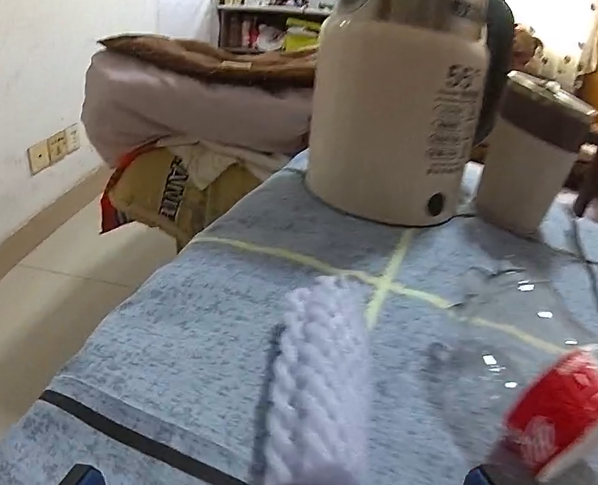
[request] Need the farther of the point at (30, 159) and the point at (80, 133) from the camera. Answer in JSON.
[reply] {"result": "point at (80, 133)"}
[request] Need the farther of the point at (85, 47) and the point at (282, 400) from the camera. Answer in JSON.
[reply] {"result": "point at (85, 47)"}
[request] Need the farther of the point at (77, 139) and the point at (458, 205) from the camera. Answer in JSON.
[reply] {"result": "point at (77, 139)"}
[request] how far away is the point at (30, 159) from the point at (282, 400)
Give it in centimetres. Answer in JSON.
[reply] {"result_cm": 127.0}
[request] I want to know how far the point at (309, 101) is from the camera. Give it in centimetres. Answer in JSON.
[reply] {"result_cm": 55.2}
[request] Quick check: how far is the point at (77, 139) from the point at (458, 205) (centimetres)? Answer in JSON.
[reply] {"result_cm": 130.8}
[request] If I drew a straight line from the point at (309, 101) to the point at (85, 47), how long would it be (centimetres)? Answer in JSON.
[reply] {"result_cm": 110.1}
